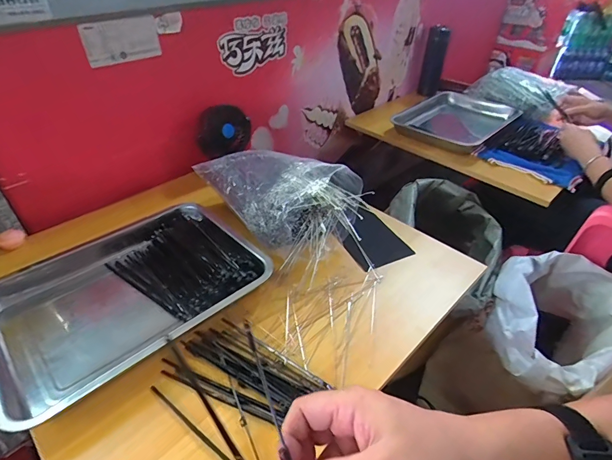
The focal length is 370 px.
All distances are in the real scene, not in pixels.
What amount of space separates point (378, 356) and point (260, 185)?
363 mm

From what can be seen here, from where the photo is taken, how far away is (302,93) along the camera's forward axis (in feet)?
3.20

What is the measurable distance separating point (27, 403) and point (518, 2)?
6.760ft

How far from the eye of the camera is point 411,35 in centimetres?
117.9

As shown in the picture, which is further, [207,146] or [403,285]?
[207,146]

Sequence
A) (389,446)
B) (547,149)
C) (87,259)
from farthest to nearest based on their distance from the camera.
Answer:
(547,149) → (87,259) → (389,446)

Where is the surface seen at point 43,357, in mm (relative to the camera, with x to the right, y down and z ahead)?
(-323, 157, 456)

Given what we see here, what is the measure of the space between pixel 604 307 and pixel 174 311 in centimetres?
86.3

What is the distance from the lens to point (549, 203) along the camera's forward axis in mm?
802

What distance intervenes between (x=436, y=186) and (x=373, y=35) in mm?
472

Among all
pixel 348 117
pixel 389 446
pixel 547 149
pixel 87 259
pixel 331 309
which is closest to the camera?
pixel 389 446

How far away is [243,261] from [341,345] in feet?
0.62

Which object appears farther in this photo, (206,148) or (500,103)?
(500,103)

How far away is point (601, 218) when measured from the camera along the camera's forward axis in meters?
0.77

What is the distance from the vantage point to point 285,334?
486 millimetres

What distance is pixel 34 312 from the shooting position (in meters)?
0.52

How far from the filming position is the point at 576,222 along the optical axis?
0.98 metres

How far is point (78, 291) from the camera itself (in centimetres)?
55.3

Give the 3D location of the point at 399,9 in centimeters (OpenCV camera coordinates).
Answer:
(27.0, -63.3, 106.8)

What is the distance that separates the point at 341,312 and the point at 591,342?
0.64 m

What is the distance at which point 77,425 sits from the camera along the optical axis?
400 millimetres

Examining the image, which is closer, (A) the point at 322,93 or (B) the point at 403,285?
(B) the point at 403,285

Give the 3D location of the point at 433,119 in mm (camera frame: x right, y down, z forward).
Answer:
(447, -389, 1302)
